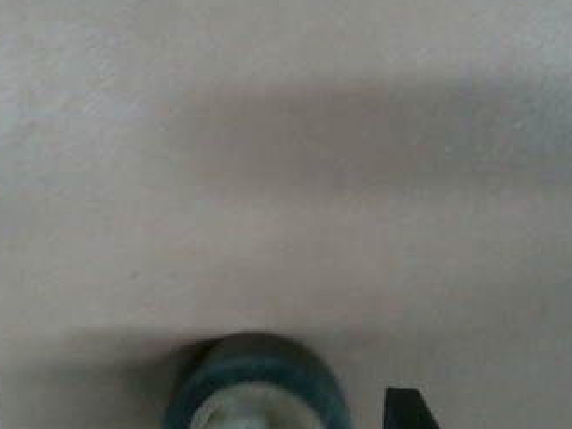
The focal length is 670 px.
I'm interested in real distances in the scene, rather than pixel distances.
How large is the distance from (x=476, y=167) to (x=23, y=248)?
0.424 feet

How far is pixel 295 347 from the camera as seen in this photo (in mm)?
190

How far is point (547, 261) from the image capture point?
0.194 m

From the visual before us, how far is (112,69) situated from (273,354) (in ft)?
0.290

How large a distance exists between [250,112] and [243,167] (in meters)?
0.015

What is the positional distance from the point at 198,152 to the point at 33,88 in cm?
5.0

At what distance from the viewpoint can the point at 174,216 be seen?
0.613 ft

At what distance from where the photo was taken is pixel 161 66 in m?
0.180

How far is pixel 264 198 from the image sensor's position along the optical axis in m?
0.187

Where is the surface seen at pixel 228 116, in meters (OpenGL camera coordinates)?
(-0.016, 0.027, -0.183)

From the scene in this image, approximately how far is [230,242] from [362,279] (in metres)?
0.039

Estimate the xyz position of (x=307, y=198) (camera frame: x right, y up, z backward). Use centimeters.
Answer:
(0.6, 0.5, -18.8)

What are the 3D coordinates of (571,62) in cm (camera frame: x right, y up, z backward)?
(7.7, 4.1, -18.6)

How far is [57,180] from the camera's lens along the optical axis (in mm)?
183

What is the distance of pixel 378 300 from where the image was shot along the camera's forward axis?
7.62 inches

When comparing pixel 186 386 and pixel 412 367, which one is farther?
pixel 412 367

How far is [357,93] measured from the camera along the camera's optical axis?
184 millimetres

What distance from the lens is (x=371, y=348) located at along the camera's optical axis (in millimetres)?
196
